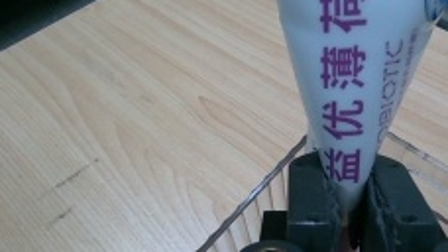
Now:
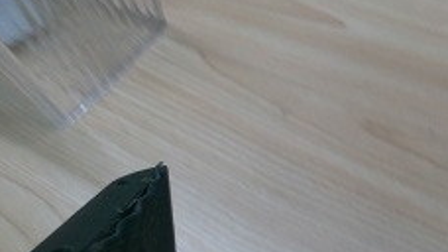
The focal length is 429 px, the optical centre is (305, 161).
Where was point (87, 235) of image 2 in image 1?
on the gripper
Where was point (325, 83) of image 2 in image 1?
out of view
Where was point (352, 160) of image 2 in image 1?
out of view
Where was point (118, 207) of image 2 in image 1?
on the gripper
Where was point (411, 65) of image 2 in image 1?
out of view
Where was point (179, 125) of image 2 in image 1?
out of view
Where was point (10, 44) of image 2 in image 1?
out of view
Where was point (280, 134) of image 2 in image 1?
out of view
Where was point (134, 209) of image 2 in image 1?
on the gripper
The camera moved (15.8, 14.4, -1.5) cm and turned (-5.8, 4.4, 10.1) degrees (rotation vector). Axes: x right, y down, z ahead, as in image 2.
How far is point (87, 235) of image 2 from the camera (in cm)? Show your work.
Match in image 1: it moves with the camera, so can't triangulate
Depth ≈ 6.6 cm
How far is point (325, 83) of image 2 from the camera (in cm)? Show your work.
Match in image 1: out of view, so can't triangulate
Depth ≈ 20.5 cm
